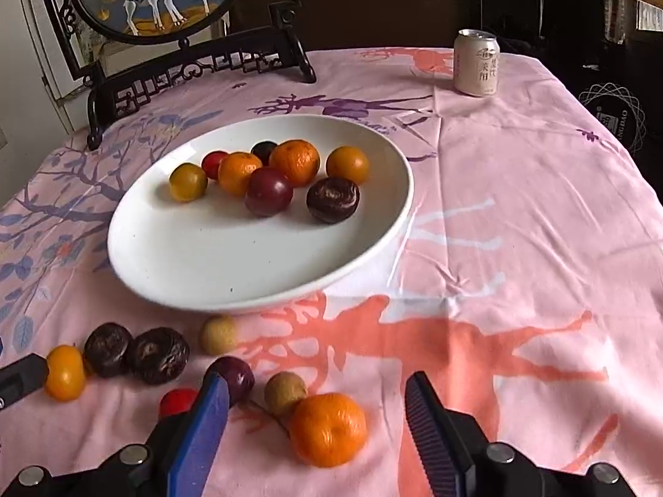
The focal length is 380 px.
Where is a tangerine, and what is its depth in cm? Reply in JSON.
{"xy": [329, 431], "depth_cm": 17.0}
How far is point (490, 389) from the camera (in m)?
0.193
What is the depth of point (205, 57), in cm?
53.4
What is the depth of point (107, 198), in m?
0.393
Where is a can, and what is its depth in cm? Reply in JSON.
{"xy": [477, 50], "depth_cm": 40.1}
